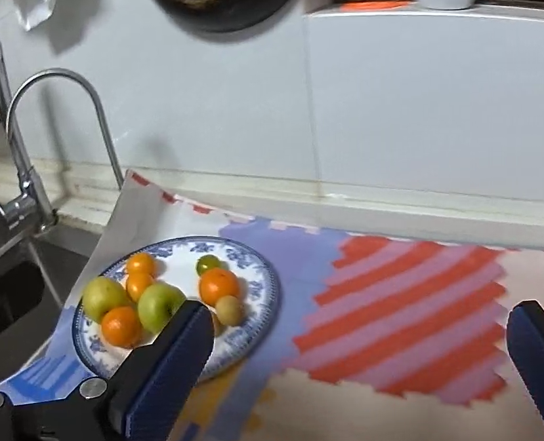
- depth diff the point at [31, 74] - the point at [102, 269]: 161 mm
- dist the point at [491, 343] to the point at [31, 74]: 799 mm
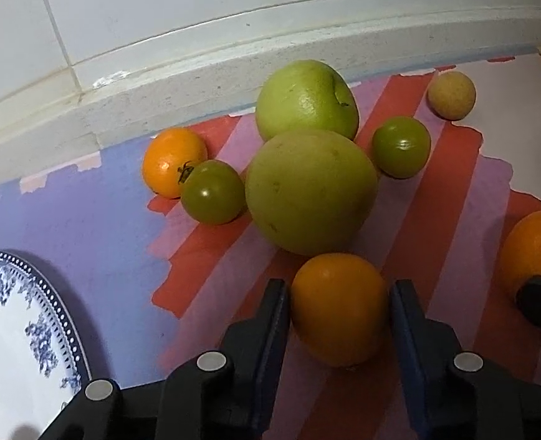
- depth diff the point at [139, 283] - the point at [373, 435]: 54 mm
- dist the point at [424, 425] to the point at [457, 77]: 184 mm
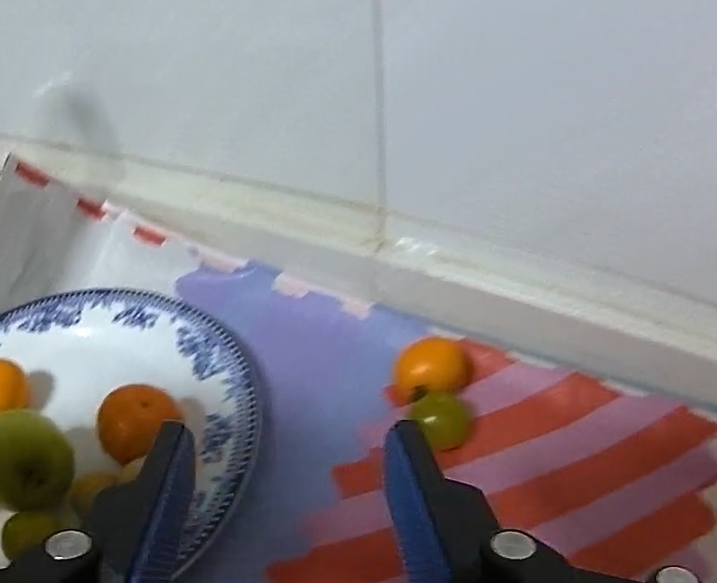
- depth diff the point at [159, 254] - the point at [314, 421]: 81 mm
- dist the point at [201, 303] to the point at [159, 254]: 50 mm
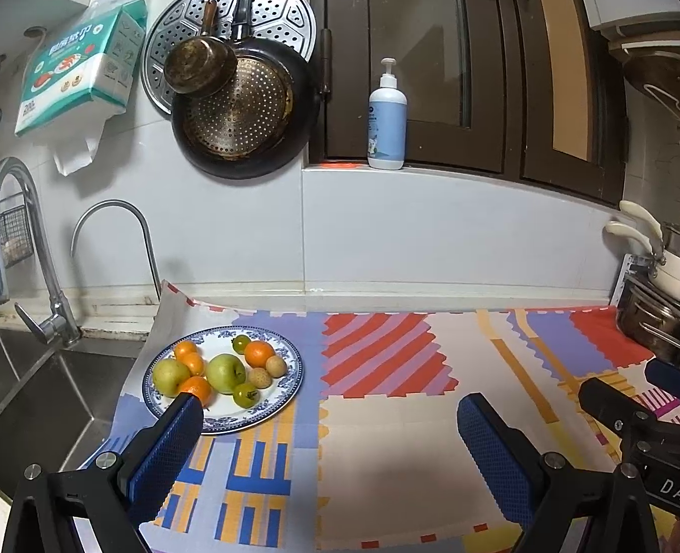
- dist the point at [497, 408] to the point at [316, 233]: 370 mm
